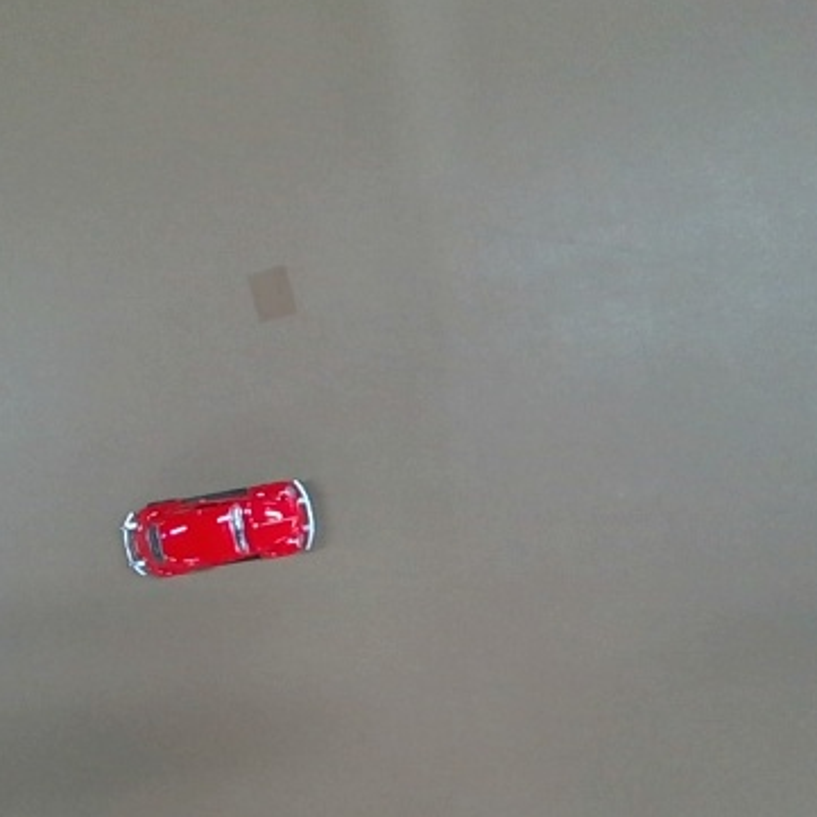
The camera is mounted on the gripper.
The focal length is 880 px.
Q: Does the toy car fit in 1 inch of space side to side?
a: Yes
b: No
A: b
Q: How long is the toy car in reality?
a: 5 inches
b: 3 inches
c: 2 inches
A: a
